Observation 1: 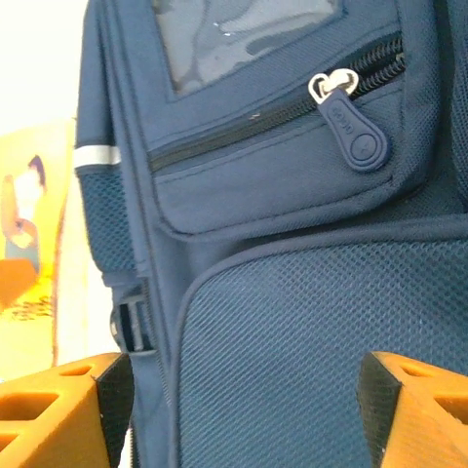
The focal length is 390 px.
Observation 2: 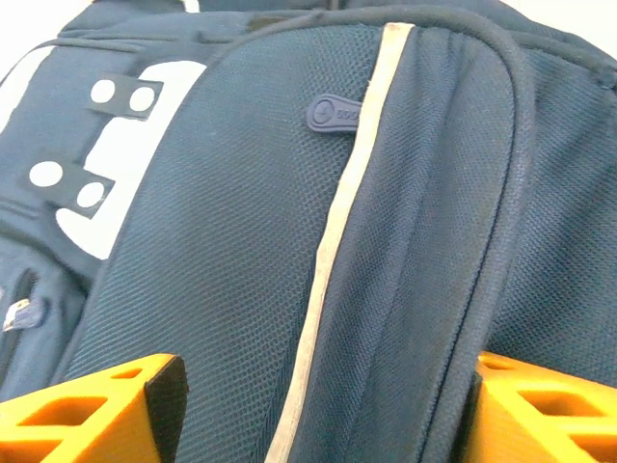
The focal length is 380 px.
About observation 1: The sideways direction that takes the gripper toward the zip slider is right.
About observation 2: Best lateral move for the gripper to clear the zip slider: right.
